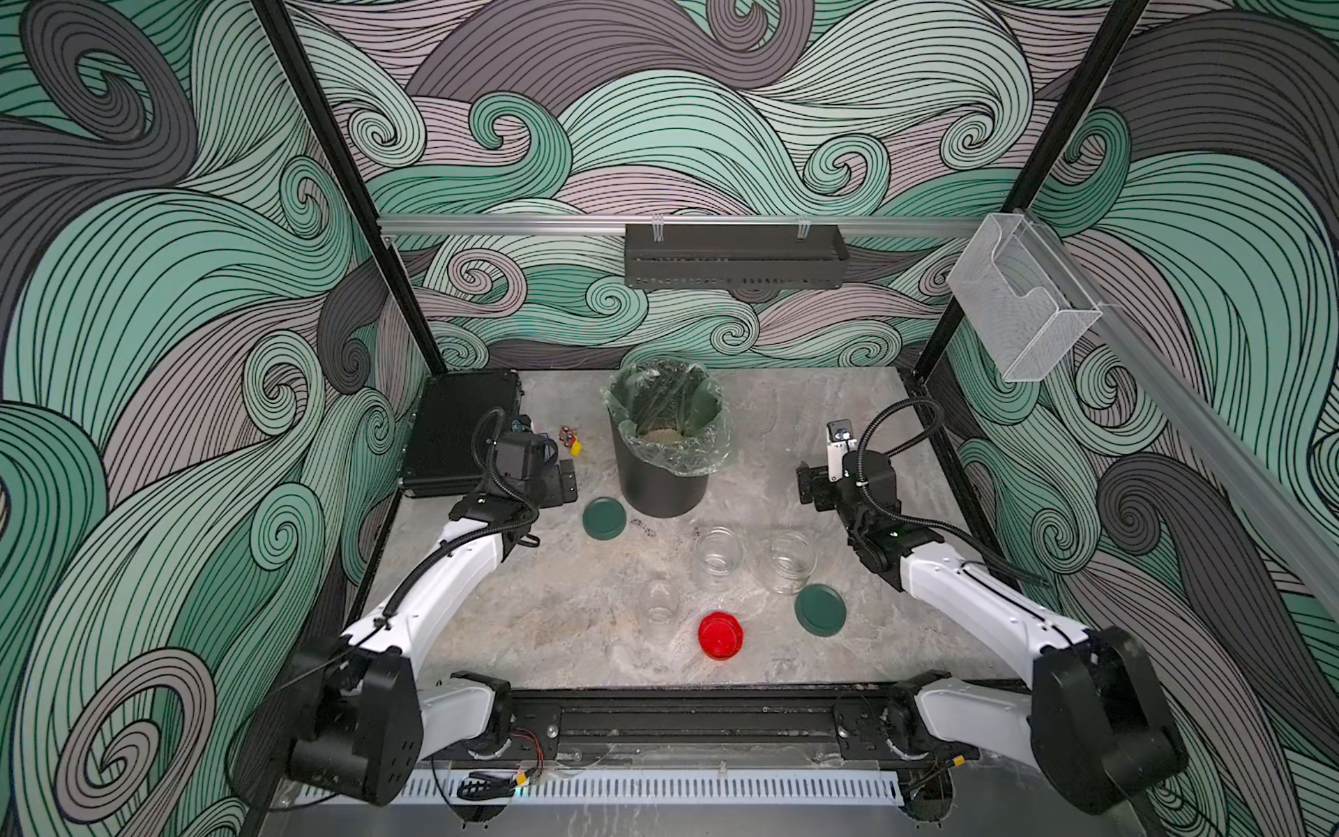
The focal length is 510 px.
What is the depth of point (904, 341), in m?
1.221
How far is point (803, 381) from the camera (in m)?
1.230
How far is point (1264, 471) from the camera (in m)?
0.565
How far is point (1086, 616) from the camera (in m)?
0.807
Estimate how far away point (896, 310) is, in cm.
114.7
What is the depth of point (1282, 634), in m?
0.558
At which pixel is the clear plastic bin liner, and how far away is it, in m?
(673, 416), 1.009 m
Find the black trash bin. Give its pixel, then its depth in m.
(655, 489), 0.953 m
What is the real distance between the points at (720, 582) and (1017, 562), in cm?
57.7
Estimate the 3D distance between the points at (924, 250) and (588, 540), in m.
0.890
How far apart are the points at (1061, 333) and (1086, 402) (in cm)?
13.2
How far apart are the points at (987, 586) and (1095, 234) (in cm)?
63.2
